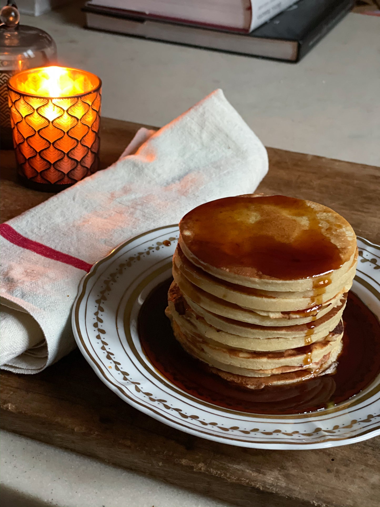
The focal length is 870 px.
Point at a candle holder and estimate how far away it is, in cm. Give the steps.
Pixel: (55, 125)
Edges: (55, 66), (55, 191)
Span in the image = 191 - 66 = 125 px
True span ~ 9.8 cm
Distance = focal length * true span / span in the image = 870 * 9.8 / 125 = 68.2 cm
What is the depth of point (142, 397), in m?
0.491
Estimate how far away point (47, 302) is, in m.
0.548
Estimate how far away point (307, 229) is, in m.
0.524
